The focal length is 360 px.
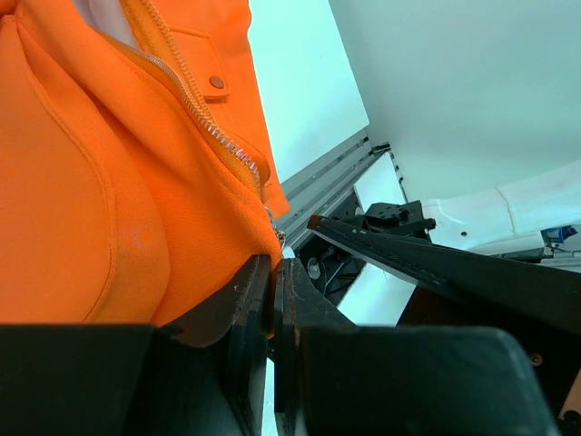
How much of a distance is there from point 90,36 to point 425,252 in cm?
18.0

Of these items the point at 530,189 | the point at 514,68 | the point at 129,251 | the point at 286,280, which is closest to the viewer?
the point at 286,280

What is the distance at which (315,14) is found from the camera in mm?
592

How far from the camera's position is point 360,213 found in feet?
1.992

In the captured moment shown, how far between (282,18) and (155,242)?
0.474 meters

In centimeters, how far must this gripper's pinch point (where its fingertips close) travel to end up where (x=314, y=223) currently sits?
3.8

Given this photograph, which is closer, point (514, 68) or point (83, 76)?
point (83, 76)

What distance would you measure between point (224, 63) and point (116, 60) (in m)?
0.237

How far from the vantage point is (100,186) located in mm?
157

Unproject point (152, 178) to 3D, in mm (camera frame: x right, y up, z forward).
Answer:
(-61, 21, 160)

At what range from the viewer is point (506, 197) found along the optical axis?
0.388 meters

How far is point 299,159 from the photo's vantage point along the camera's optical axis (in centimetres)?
49.5

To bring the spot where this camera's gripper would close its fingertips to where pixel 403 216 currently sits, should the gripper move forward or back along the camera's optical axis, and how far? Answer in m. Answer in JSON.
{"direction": "forward", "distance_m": 0.292}

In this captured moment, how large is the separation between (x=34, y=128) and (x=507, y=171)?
74.3 centimetres

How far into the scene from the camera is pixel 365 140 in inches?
28.23

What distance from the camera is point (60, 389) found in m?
0.030

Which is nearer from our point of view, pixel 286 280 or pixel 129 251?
pixel 286 280

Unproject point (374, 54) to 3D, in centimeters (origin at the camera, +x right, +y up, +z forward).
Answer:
(17.0, 33.2, 68.9)

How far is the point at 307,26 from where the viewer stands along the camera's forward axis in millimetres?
564

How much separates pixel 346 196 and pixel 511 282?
44.4cm

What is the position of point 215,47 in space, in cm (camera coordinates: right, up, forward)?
(-7.4, 18.1, 36.2)

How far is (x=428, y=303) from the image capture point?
0.185 meters

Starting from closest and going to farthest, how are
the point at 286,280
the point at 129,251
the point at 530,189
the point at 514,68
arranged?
the point at 286,280, the point at 129,251, the point at 530,189, the point at 514,68

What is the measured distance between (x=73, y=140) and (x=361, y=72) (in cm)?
66.7

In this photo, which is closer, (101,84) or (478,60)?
(101,84)

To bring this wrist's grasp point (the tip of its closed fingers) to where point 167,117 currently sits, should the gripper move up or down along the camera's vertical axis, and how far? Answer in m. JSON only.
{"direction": "up", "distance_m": 0.063}

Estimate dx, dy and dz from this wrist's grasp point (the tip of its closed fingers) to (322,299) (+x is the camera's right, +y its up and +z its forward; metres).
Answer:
(0.015, -0.004, -0.053)
